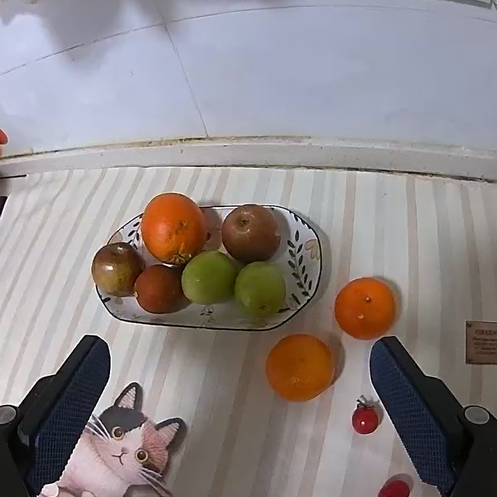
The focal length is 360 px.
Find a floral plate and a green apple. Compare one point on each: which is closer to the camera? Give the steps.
Floral plate: pixel (297, 257), depth ≈ 40.9 cm
Green apple: pixel (258, 286), depth ≈ 34.8 cm
Comparison: 34.8 < 40.9
Closer: green apple
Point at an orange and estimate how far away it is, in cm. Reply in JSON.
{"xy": [300, 365], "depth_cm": 30.5}
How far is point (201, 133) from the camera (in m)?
0.502
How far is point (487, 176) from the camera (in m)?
0.412
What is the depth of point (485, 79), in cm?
30.7
